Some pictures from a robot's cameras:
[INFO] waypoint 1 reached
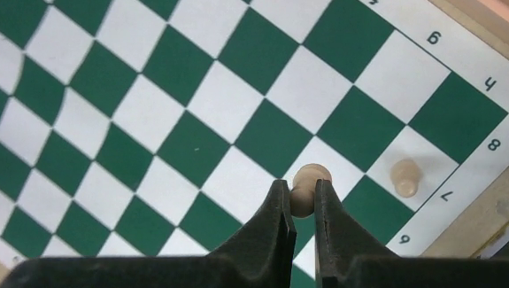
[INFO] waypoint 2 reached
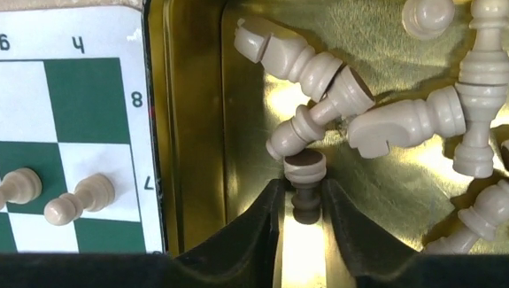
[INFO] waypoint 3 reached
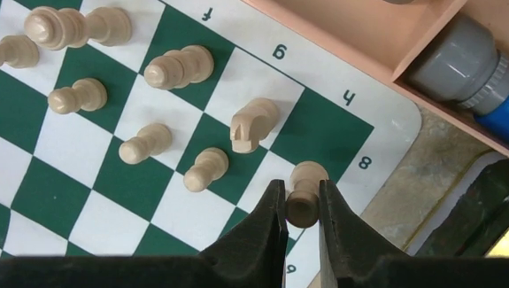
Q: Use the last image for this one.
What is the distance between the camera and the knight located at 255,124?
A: 6.2 in
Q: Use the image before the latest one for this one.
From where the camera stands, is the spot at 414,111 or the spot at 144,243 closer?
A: the spot at 414,111
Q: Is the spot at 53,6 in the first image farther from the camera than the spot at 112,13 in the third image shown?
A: yes
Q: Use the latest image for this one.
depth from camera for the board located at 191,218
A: 8.4 in
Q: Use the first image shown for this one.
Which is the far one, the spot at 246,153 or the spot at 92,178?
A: the spot at 92,178
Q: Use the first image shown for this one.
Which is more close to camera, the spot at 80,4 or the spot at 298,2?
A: the spot at 298,2
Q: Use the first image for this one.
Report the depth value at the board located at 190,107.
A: 9.7 in
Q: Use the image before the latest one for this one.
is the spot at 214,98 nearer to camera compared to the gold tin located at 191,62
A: no
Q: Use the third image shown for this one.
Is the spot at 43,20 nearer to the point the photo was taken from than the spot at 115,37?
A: yes
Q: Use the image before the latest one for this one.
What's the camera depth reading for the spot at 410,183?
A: 5.5 in
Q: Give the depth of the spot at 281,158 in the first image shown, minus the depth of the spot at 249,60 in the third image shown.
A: 2.1 in
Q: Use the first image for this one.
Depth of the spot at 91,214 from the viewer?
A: 11.5 in
